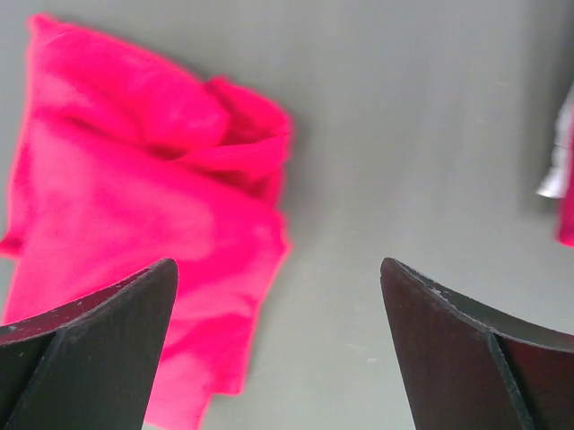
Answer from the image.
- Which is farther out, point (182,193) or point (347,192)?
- point (347,192)
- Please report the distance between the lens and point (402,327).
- approx. 12.3 centimetres
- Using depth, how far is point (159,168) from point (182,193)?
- approx. 2.2 centimetres
